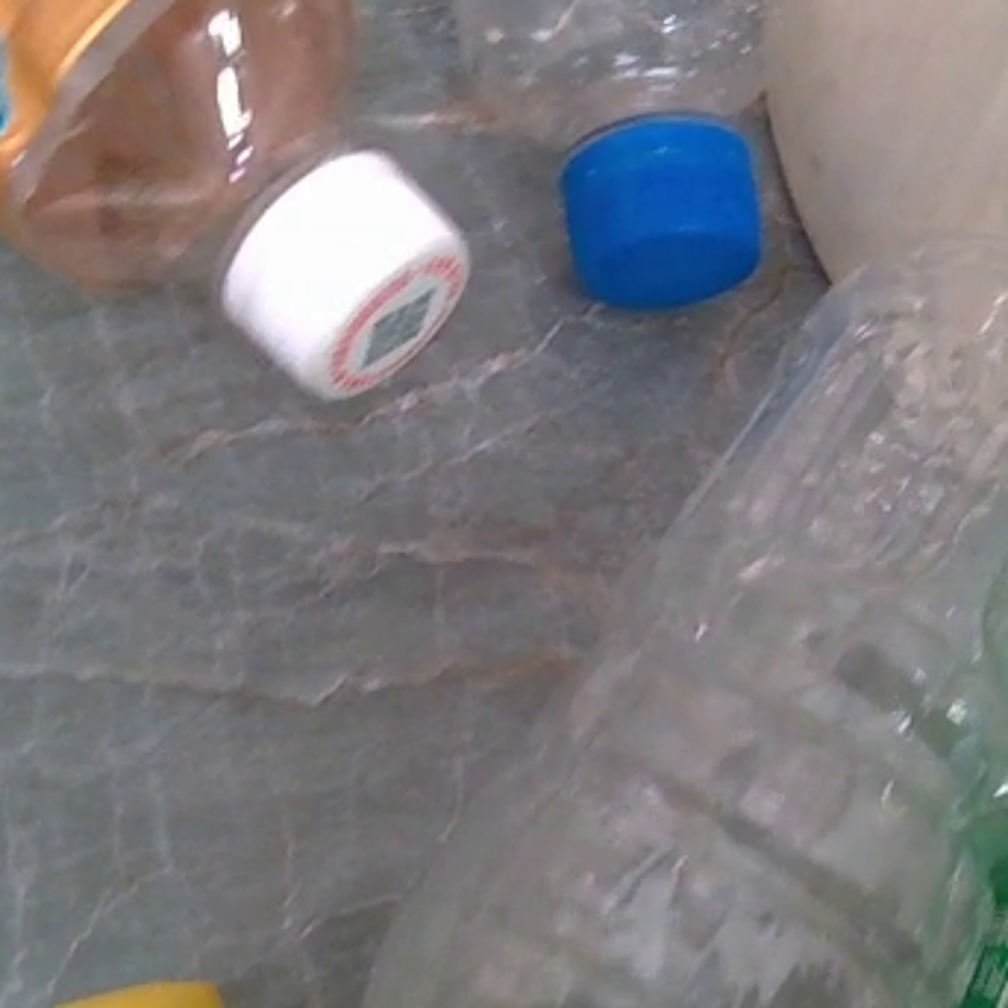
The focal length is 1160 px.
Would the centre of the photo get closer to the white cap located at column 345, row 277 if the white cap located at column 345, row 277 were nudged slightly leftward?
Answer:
no
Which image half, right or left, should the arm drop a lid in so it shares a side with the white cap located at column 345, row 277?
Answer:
left
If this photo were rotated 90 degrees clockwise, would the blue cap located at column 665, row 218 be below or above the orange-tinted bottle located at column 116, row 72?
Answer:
below
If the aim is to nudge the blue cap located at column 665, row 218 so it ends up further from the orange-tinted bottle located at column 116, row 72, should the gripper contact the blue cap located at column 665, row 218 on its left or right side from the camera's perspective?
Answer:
left
